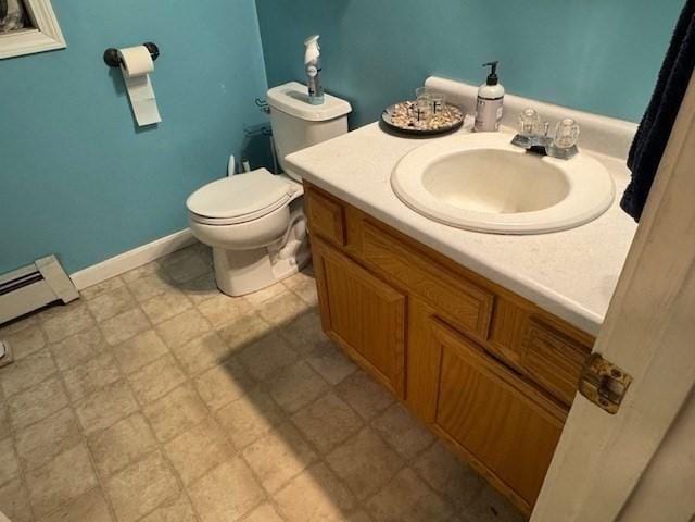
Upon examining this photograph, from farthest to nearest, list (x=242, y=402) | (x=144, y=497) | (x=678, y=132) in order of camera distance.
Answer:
(x=242, y=402) > (x=144, y=497) > (x=678, y=132)

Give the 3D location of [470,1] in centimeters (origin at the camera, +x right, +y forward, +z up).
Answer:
(34, 130, 71)

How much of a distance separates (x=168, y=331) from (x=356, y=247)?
1.07 meters

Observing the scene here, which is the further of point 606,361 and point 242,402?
point 242,402

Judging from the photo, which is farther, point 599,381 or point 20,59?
point 20,59

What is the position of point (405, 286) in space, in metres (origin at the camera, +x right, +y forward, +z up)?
(0.14, 1.14, -0.06)

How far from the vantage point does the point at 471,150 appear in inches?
48.7

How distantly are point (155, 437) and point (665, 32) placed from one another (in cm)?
175

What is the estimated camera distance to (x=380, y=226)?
111 cm

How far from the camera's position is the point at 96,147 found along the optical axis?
199cm

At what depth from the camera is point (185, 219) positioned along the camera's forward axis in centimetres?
238

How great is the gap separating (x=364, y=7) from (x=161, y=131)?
1.08m

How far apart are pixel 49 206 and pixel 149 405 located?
0.97m

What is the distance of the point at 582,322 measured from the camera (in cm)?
75

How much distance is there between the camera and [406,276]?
1113 millimetres

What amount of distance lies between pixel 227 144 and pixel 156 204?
458mm

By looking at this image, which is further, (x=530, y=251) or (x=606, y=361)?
(x=530, y=251)

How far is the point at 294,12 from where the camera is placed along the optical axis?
1.93m

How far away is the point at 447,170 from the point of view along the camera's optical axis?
1249mm

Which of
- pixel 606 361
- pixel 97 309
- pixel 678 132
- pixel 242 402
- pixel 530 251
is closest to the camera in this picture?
pixel 678 132

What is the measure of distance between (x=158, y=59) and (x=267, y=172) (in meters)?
0.65

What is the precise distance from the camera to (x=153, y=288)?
85.5 inches

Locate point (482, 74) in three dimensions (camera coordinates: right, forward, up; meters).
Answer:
(0.39, 1.37, 0.54)
